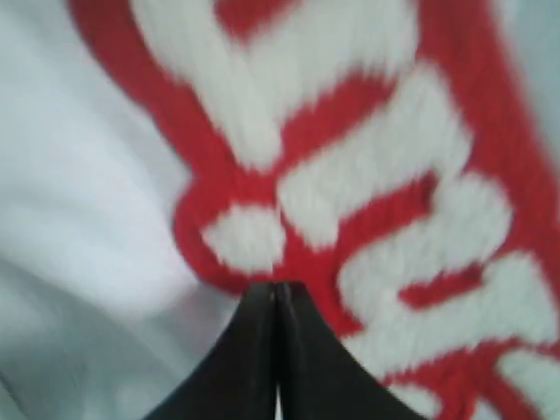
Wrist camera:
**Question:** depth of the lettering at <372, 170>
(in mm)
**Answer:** About 124 mm

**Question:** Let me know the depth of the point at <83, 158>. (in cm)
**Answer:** About 13.1 cm

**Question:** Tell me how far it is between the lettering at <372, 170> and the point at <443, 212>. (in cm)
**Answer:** About 2.2 cm

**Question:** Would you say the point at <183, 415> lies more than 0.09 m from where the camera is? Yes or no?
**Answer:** No

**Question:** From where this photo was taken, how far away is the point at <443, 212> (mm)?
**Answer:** About 128 mm

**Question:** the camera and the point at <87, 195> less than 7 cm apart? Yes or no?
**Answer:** No

